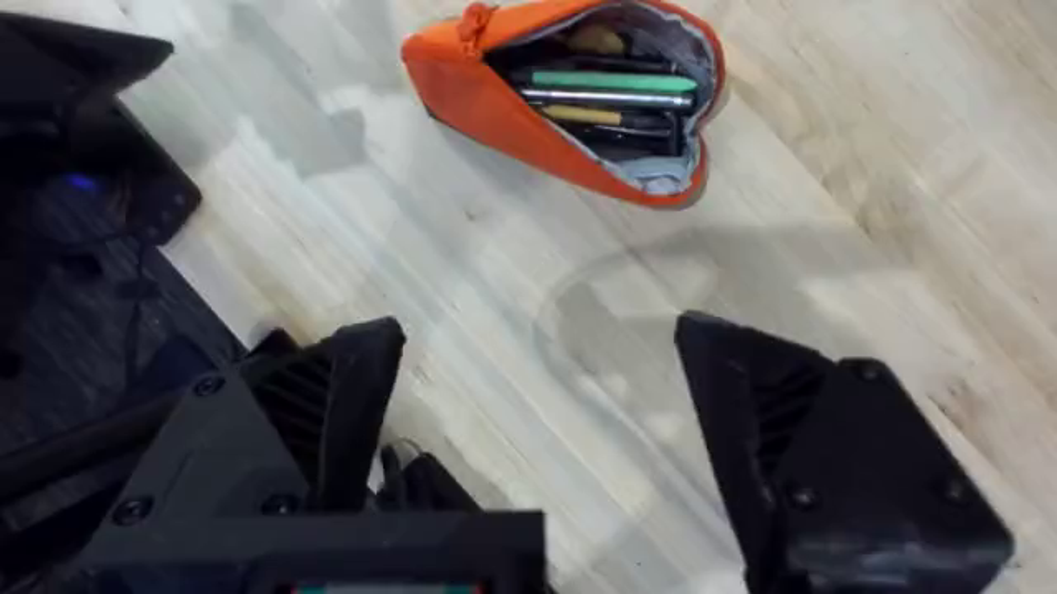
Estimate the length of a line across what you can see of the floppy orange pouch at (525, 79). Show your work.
Actual size ≈ 21.5 cm
Endpoints: (403, 57), (708, 112)
Size in pixels = sqrt((708 - 403)^2 + (112 - 57)^2) = 310 px
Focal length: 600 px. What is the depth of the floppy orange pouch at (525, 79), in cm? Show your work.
Distance = focal length * actual size / size in pixels = 600 * 21.5 / 310 = 41.6 cm
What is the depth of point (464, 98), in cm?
41.2
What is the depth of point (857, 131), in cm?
42.9
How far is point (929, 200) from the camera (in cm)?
42.7
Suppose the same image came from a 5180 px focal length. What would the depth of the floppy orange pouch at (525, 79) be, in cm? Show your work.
Distance = focal length * actual size / size in pixels = 5180 * 21.5 / 310 = 359.3 cm
